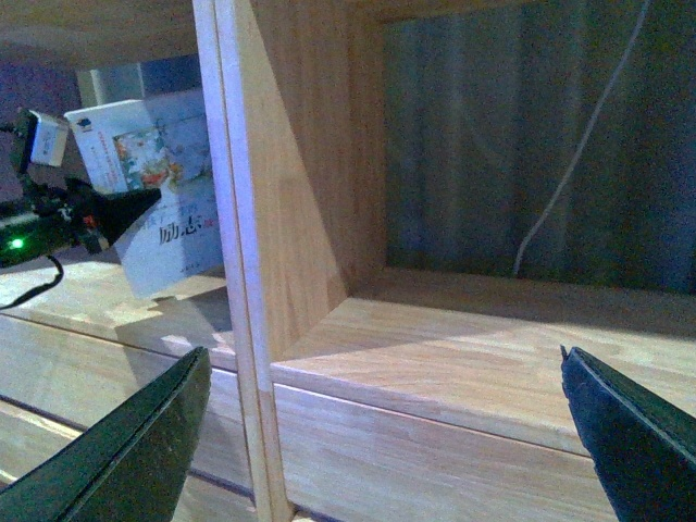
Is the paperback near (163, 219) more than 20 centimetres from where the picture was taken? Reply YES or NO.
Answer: YES.
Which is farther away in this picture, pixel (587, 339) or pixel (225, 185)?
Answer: pixel (587, 339)
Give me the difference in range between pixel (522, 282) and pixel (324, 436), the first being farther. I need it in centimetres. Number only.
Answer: 22.7
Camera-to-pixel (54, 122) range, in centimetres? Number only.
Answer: 38.7
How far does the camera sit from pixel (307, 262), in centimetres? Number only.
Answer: 43.7
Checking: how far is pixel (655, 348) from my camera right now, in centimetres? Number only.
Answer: 39.7
